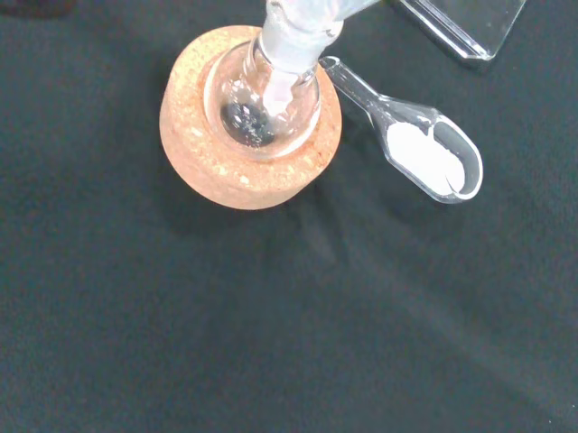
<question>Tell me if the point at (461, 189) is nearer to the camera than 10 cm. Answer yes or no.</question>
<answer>no</answer>
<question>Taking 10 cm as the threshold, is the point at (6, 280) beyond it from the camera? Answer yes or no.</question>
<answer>yes</answer>
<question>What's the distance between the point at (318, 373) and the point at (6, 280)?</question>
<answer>Approximately 13.3 cm.</answer>
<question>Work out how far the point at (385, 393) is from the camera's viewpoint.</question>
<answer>Close to 25.6 cm.</answer>
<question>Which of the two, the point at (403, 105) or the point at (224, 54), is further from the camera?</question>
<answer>The point at (403, 105) is the farther one.</answer>
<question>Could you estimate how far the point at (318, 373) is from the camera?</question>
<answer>Somewhere near 24.7 cm.</answer>
